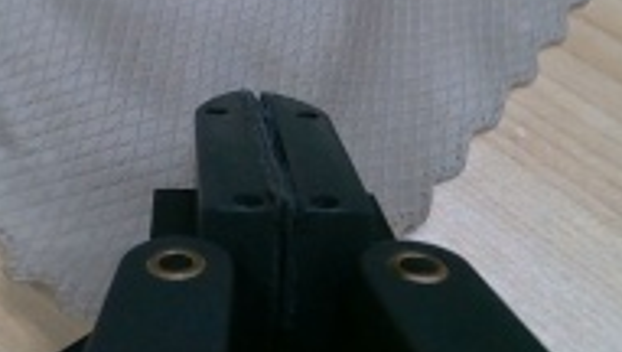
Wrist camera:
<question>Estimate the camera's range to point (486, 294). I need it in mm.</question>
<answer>72 mm.</answer>
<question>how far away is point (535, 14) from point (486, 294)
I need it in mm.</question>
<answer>My estimate is 100 mm.</answer>
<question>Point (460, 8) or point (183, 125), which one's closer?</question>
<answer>The closer one is point (183, 125).</answer>
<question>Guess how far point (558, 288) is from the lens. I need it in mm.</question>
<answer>Estimated at 133 mm.</answer>
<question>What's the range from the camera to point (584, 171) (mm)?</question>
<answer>I'd estimate 143 mm.</answer>
